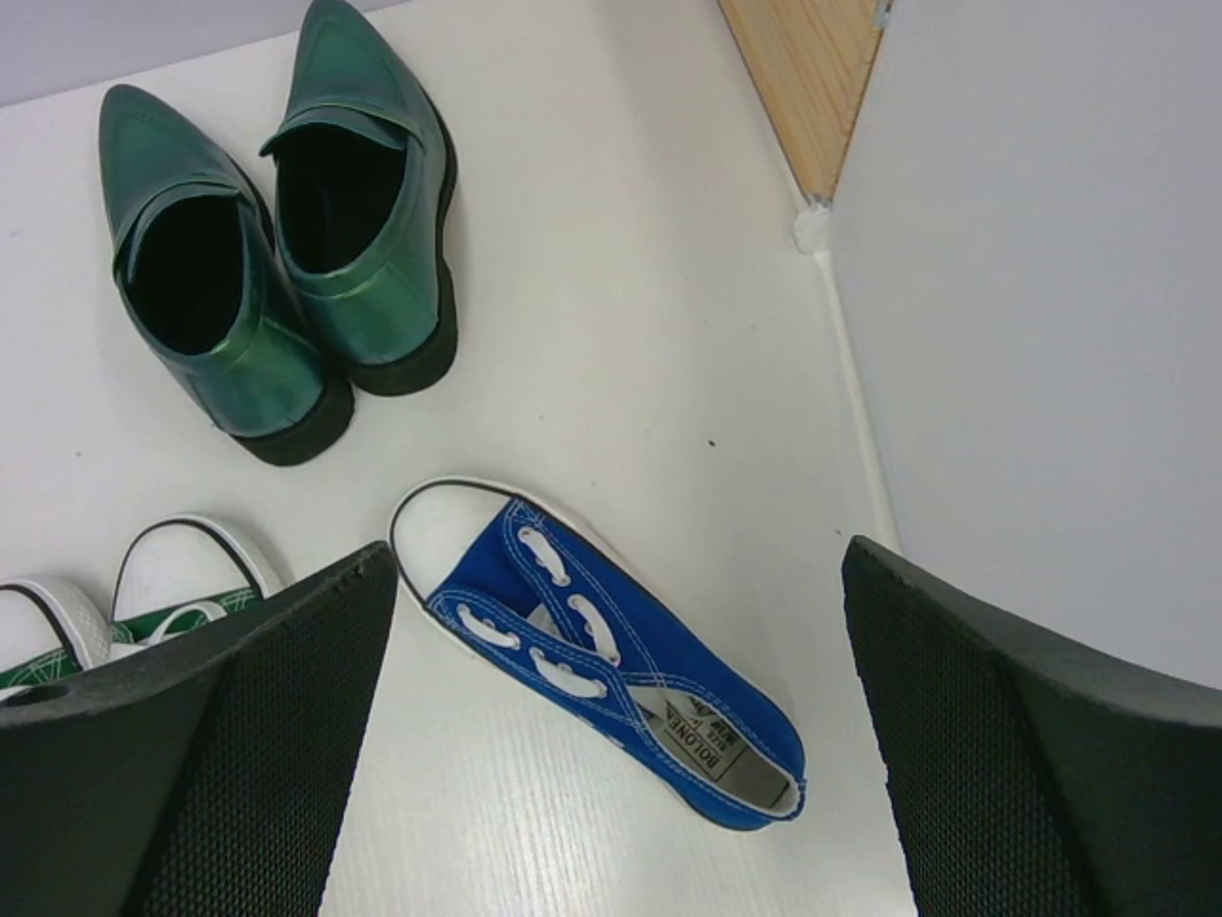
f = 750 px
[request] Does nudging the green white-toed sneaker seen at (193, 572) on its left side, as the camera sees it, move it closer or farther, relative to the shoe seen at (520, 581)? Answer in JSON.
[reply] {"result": "closer"}
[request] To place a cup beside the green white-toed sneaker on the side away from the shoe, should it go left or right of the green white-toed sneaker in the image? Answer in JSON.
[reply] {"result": "left"}
